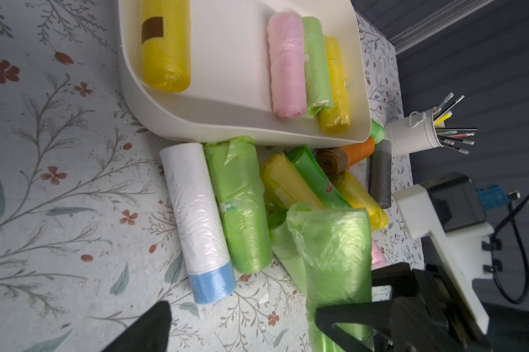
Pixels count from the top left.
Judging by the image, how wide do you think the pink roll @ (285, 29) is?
4.8 centimeters
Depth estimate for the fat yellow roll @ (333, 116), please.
38.4 centimeters
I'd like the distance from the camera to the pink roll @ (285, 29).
31.4 centimeters
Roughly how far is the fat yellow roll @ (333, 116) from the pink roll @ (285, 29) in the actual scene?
14.6 centimeters
